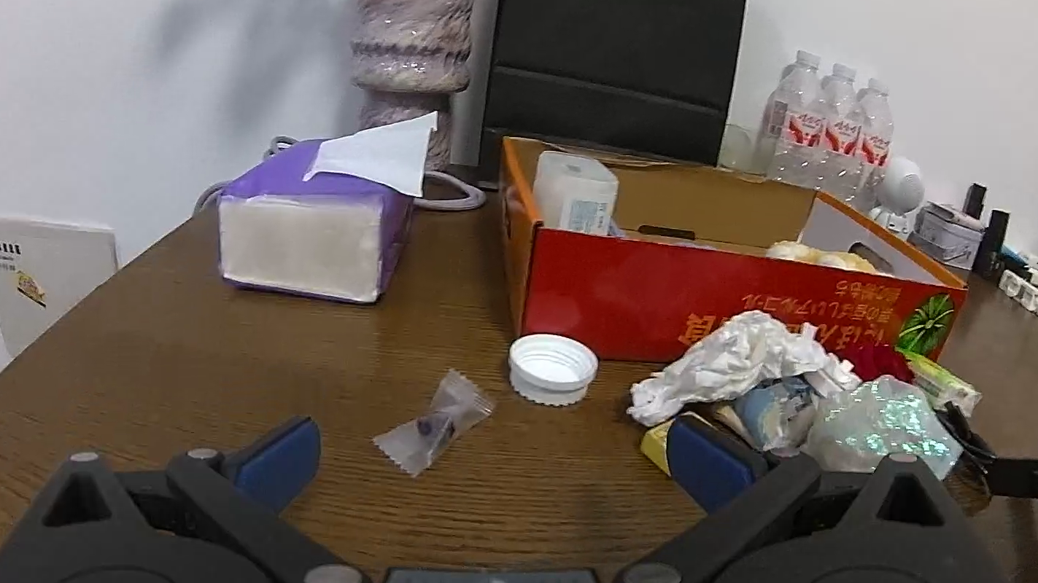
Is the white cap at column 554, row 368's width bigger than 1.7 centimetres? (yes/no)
Yes.
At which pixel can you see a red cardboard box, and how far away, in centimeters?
column 680, row 300, 27 centimetres
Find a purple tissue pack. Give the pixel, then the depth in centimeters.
column 311, row 232, 28 centimetres
